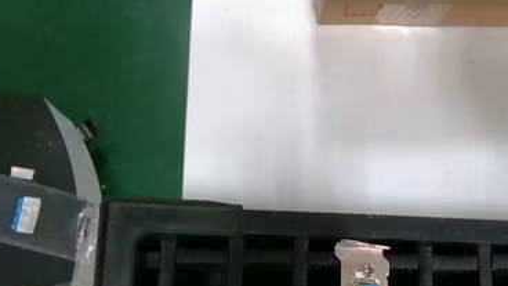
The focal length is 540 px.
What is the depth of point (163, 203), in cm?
30.5
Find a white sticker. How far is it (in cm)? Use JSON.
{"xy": [25, 216], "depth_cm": 85.6}
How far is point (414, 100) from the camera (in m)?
0.492
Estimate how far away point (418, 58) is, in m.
0.501
